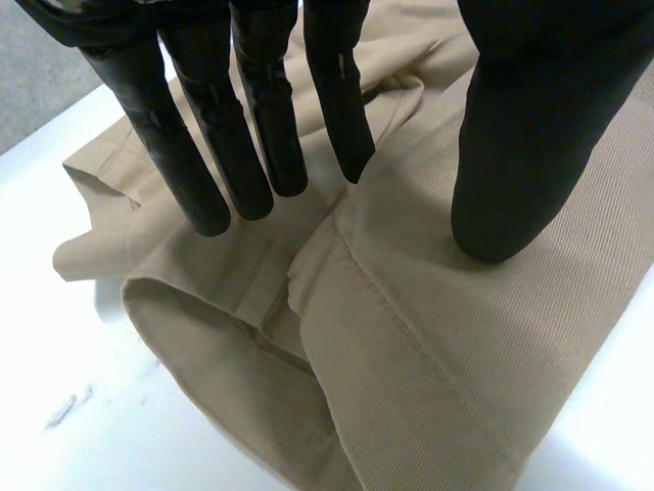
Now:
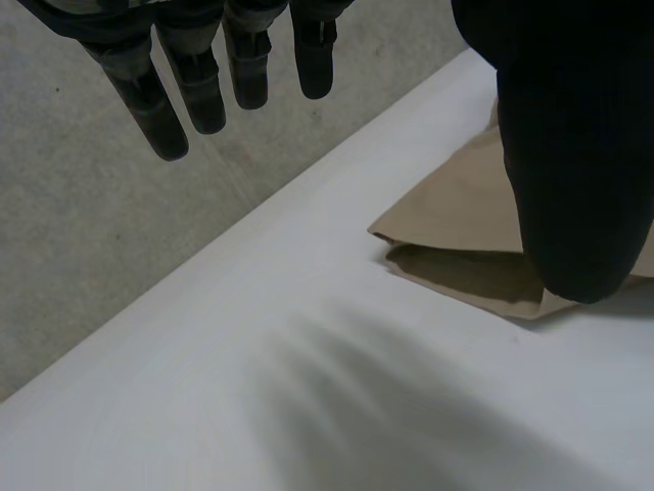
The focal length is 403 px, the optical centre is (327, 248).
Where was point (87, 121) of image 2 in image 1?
out of view
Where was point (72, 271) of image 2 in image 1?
out of view
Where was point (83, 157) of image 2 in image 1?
out of view
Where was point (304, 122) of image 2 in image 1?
out of view
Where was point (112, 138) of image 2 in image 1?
out of view
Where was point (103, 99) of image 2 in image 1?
out of view
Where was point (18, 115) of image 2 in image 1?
out of view
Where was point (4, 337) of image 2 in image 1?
out of view
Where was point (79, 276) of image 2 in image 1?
out of view
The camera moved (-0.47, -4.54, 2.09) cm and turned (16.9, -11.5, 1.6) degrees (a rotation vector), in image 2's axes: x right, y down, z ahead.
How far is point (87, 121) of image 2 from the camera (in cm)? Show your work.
In image 1: out of view, so can't triangulate
Depth by eye ≈ 61.0 cm
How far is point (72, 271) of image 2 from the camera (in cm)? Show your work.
In image 1: out of view, so can't triangulate
Depth by eye ≈ 62.6 cm
